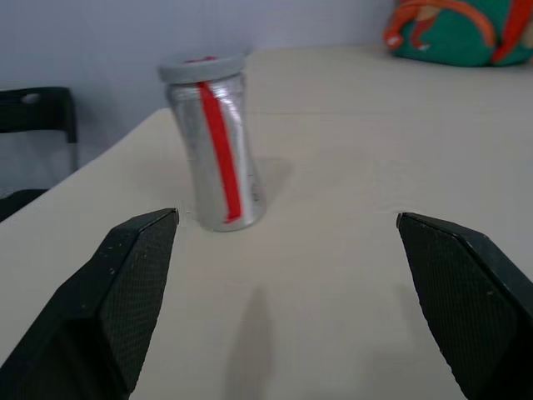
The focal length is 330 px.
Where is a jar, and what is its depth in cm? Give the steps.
Position in the image: (215, 142)
Edge pixels: (202, 57), (221, 231)
Apparent span = √((221 - 202)² + (231 - 57)²) = 175 px
Real span ≈ 10.6 cm
Depth = focal length · real span / apparent span = 330 · 10.6 / 175 = 20.0 cm
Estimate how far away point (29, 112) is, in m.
0.860
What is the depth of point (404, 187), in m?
0.239
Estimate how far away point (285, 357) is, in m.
0.138
